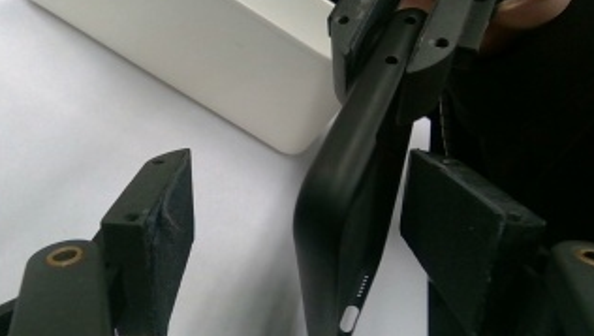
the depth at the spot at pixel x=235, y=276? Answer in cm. Close to 23.9 centimetres.
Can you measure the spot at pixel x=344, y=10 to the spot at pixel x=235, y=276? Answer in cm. My estimate is 17.2 centimetres.
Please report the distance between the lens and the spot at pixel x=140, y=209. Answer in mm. It's about 74 millimetres away.
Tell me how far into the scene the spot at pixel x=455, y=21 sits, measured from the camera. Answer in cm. Roughly 10.8 centimetres.
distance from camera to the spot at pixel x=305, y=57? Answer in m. 0.272 metres, roughly.
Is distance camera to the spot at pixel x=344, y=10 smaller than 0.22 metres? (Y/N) Y
